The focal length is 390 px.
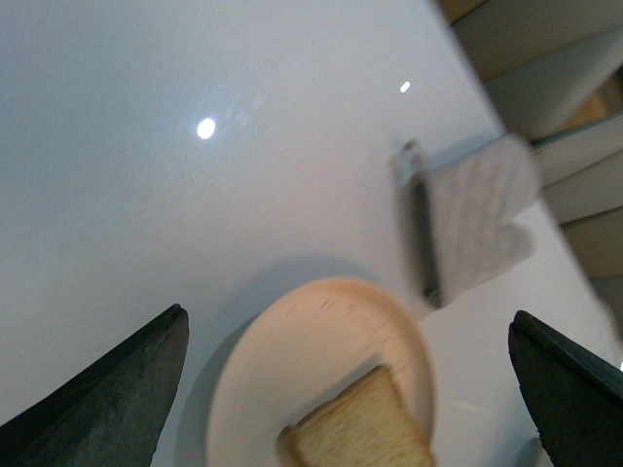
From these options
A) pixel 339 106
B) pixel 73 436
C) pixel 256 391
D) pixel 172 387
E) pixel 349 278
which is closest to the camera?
pixel 73 436

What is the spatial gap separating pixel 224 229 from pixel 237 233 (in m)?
0.01

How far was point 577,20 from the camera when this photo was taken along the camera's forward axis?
20.87 inches

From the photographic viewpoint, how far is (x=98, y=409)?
0.07m

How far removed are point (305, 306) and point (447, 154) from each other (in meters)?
0.28

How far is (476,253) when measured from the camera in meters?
0.42

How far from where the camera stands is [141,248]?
0.27m

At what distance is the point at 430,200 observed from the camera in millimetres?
390

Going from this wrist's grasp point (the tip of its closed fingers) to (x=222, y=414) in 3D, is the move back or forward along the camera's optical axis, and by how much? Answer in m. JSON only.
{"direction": "forward", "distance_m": 0.155}

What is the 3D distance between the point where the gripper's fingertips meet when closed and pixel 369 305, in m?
0.25

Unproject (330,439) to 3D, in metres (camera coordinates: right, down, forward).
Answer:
(0.015, 0.150, 0.290)

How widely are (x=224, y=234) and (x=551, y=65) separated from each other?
21.55 inches

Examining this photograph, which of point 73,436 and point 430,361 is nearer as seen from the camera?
point 73,436

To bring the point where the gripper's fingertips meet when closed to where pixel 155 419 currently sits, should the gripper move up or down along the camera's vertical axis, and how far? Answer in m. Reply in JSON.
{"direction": "down", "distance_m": 0.018}

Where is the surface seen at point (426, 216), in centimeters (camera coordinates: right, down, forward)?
(11.8, -2.3, 39.6)

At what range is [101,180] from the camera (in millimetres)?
267

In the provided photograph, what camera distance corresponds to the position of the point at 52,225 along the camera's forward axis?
0.813 feet

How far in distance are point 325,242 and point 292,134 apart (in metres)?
0.10

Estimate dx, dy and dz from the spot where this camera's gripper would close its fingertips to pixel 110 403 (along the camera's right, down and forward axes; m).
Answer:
(-0.044, 0.007, -0.034)

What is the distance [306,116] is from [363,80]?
9.5 centimetres

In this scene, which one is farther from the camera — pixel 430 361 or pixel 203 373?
pixel 430 361

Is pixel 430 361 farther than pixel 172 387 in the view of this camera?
Yes

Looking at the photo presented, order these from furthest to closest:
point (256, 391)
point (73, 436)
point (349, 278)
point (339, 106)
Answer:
1. point (339, 106)
2. point (349, 278)
3. point (256, 391)
4. point (73, 436)

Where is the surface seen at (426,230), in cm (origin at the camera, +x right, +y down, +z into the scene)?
(11.9, -0.9, 39.8)

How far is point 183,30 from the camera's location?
0.32m

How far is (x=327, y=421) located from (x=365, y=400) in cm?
4.0

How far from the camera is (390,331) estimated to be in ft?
1.17
